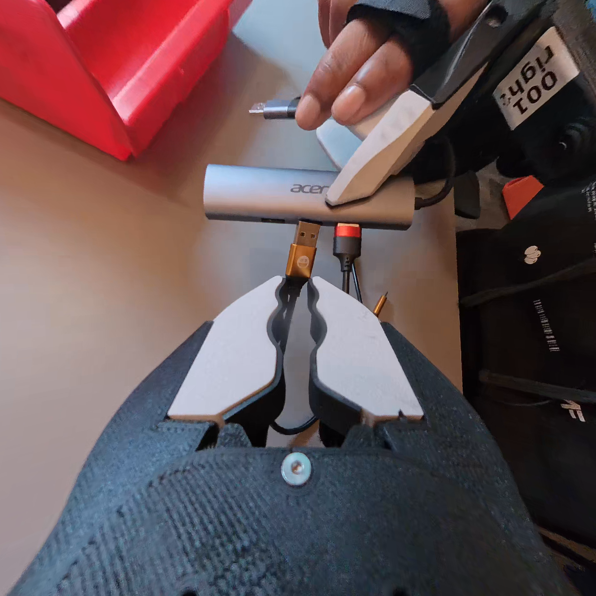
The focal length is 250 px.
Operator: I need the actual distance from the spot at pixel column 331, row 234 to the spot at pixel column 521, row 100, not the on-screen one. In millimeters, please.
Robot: 153mm
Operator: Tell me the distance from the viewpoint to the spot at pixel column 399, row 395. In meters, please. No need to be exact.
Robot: 0.07m
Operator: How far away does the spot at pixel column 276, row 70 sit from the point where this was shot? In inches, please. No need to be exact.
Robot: 10in
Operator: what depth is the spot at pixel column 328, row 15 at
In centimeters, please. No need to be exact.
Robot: 14cm
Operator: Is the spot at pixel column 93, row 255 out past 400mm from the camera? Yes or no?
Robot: No
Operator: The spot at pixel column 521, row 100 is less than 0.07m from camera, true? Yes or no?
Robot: No
